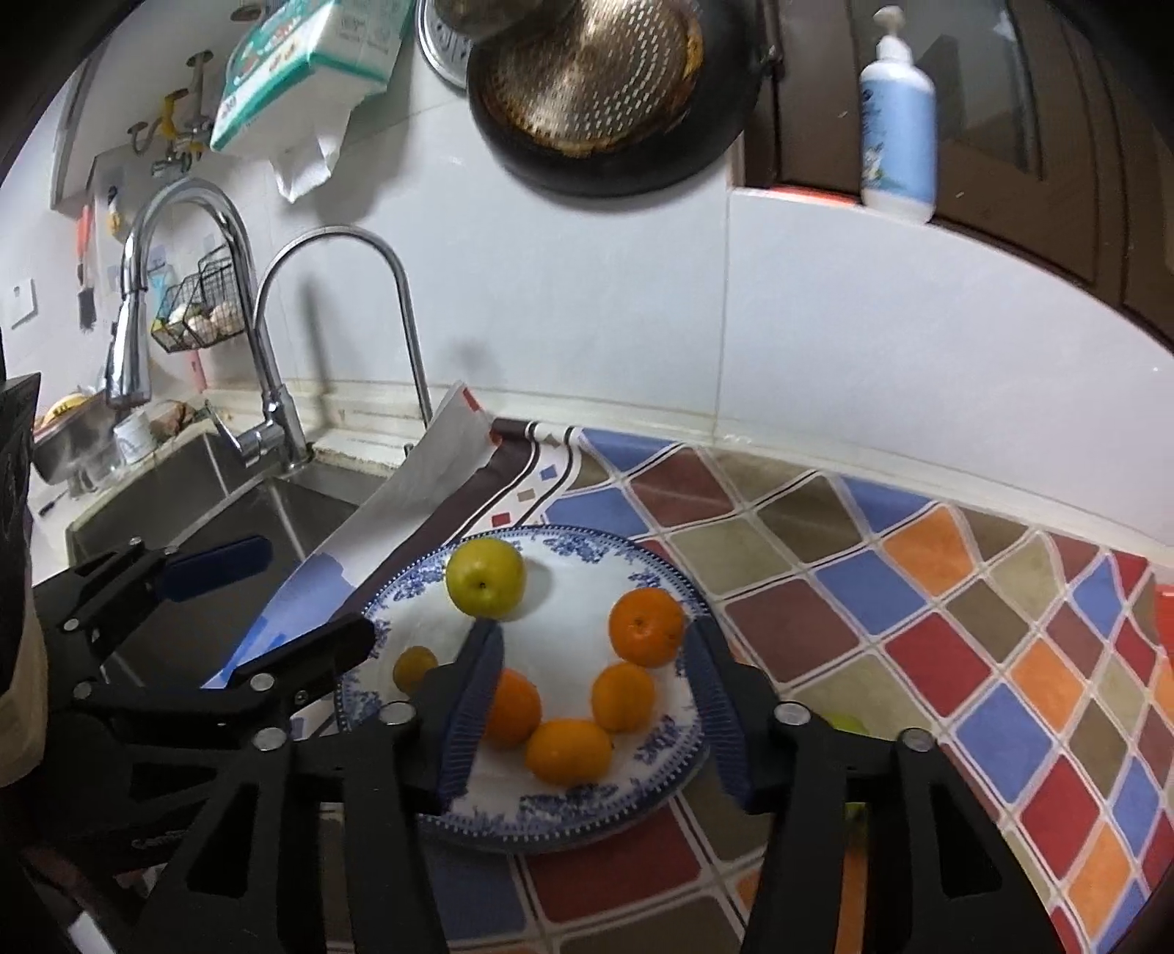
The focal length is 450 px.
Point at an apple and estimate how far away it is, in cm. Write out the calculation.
Position in the image: (485, 576)
Edges: (444, 572), (526, 583)
Size in pixels = √((526 − 444)² + (583 − 572)²) = 83 px
Physical size ≈ 4.7 cm
Depth = focal length × physical size ÷ size in pixels = 450 × 4.7 ÷ 83 = 25.5 cm
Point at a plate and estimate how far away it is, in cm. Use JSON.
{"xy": [660, 770], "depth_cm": 17.5}
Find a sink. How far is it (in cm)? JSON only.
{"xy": [220, 499], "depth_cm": 44.1}
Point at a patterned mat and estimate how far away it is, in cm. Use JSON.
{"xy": [917, 623], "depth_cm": 24.0}
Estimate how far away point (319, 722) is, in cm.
19.9
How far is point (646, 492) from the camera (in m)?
0.37
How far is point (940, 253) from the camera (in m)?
0.21
